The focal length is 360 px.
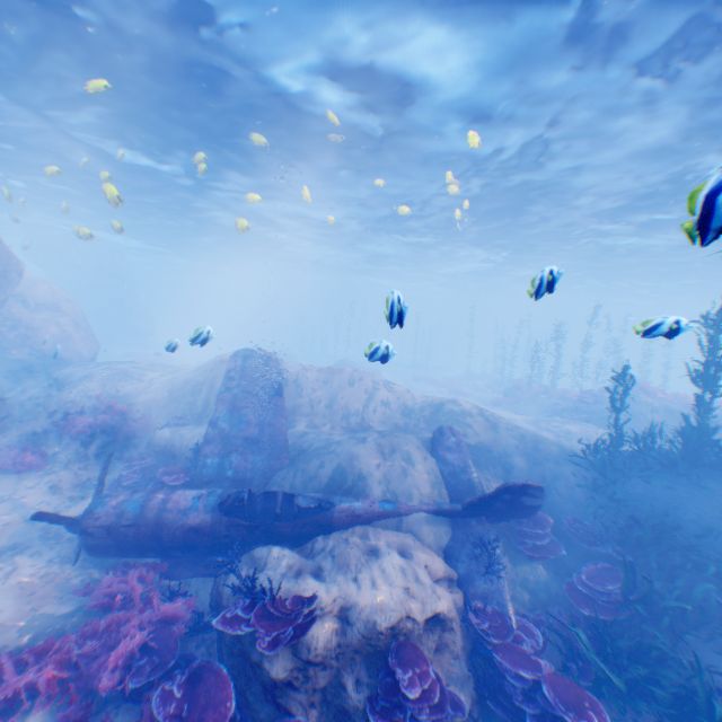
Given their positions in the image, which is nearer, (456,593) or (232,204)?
(456,593)

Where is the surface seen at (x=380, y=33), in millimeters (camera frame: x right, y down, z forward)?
(509, -8454, 9312)

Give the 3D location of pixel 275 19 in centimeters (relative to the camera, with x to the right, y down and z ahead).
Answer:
(-217, -869, 919)

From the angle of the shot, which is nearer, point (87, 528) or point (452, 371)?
point (87, 528)

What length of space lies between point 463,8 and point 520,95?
3810mm

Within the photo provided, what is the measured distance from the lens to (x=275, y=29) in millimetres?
9508

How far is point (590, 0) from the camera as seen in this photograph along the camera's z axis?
7.93m

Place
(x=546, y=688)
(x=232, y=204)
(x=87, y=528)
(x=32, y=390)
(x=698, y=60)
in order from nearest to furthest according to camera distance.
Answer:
(x=546, y=688), (x=87, y=528), (x=698, y=60), (x=32, y=390), (x=232, y=204)

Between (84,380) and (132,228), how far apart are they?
25.9m

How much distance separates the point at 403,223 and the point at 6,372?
25.5 meters

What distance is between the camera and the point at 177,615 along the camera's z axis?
273 inches

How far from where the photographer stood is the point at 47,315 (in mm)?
20438

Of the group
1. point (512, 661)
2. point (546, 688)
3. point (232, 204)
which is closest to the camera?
point (546, 688)

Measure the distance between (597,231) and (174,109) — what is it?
81.9ft

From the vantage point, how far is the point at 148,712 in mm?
5242

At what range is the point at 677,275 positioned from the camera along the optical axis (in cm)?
3525

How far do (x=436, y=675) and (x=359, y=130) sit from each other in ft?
53.7

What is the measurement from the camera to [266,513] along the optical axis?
28.7 feet

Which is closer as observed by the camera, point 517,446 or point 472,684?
point 472,684

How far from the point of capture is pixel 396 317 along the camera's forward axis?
17.2ft

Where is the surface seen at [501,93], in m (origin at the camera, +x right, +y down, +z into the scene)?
(4.35, -8.30, 11.18)

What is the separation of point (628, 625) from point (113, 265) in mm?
54522

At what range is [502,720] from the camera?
6.14 metres
